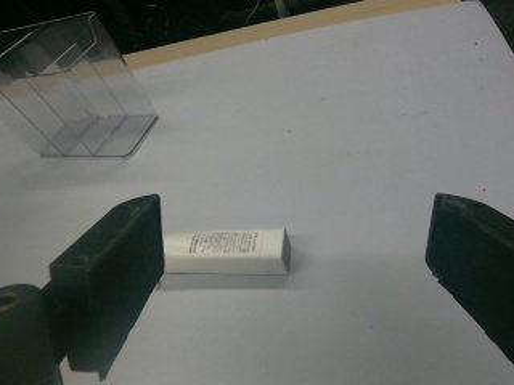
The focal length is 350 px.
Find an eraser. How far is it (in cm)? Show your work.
Position in the image: (233, 252)
Opposite edges: (227, 231), (227, 273)
Size in the image = 273 - 231 = 42 px
Physical size: about 2.3 cm
Distance from the camera = focal length * physical size / size in the image = 350 * 2.3 / 42 = 19.2 cm
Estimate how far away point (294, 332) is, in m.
0.170
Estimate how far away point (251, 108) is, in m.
0.300
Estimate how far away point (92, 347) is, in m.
0.064
